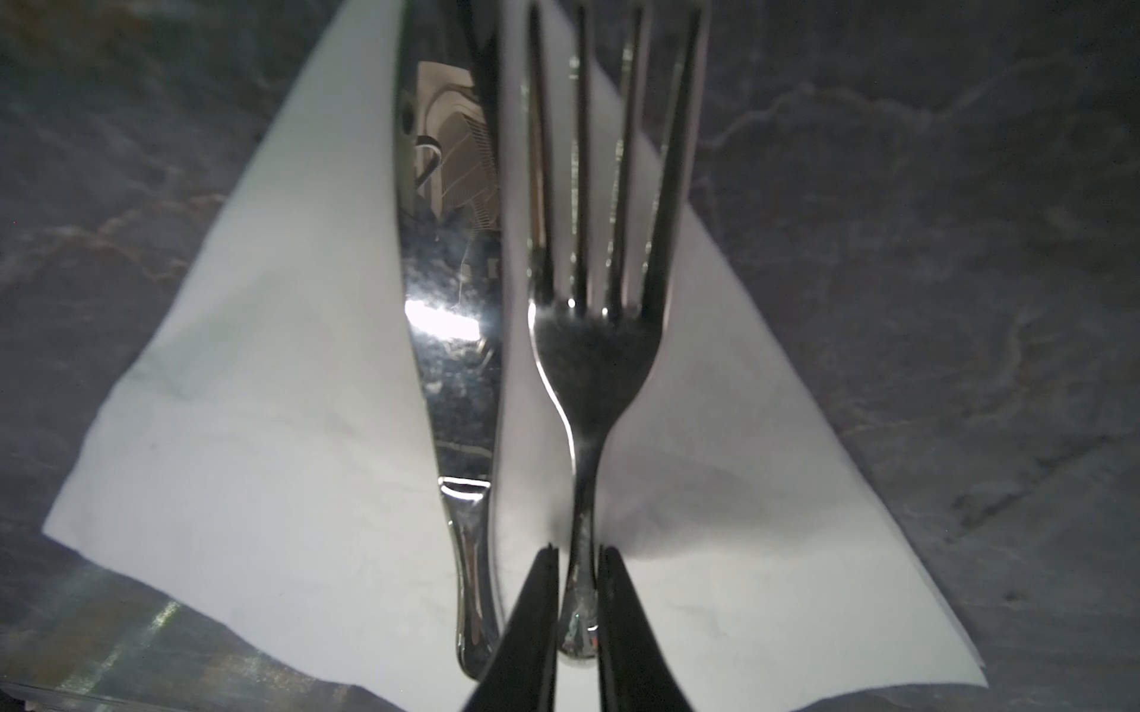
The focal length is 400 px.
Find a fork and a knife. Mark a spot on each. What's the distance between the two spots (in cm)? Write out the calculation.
Fork: at (595, 347), depth ≈ 6.8 cm
Knife: at (449, 57), depth ≈ 5.1 cm
Difference in the image plane ≈ 4.0 cm
Depth difference = 6.8 − 5.1 = 1.7 cm
Total distance = √(difference in the image plane² + depth difference²) = √(4.0² + 1.7²) = 4.3 cm
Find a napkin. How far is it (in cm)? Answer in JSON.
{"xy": [251, 490], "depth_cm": 10.2}
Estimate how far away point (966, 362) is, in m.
0.069
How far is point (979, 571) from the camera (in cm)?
9.7
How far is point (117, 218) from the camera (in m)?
0.069
